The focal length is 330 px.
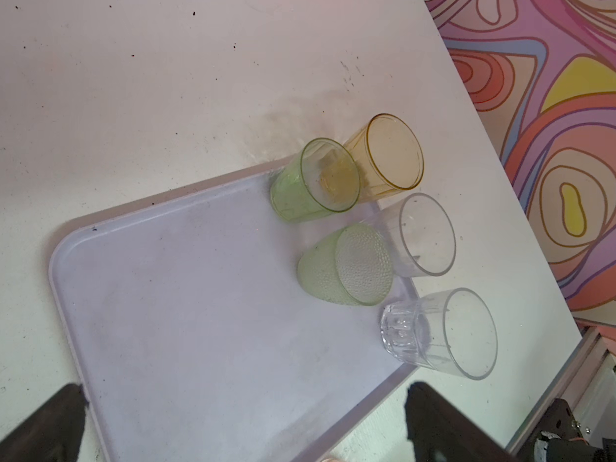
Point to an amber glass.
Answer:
(391, 159)

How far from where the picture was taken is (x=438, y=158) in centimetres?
59.4

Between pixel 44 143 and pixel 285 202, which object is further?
pixel 285 202

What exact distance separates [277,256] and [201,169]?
0.12 metres

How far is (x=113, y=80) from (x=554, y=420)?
2.423ft

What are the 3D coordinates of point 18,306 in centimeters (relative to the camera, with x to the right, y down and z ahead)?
(-22.6, 5.7, 22.2)

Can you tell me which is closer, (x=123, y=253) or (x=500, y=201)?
(x=123, y=253)

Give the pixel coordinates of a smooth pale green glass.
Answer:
[307, 187]

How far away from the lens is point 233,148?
1.208 ft

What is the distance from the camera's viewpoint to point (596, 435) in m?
0.64

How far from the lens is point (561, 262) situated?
749 millimetres

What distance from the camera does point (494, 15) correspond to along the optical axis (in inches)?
27.17

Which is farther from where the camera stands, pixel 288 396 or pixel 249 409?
pixel 288 396

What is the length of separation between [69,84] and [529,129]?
0.77 meters

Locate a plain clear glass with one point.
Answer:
(422,235)

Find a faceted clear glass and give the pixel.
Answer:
(435, 335)

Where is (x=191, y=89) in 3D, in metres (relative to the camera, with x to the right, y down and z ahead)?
(-0.134, -0.151, 0.352)

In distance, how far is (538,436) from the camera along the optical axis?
532 millimetres

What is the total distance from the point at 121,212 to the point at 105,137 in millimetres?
72

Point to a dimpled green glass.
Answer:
[340,266]

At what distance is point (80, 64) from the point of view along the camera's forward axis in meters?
0.28

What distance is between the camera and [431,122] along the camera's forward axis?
60.9cm
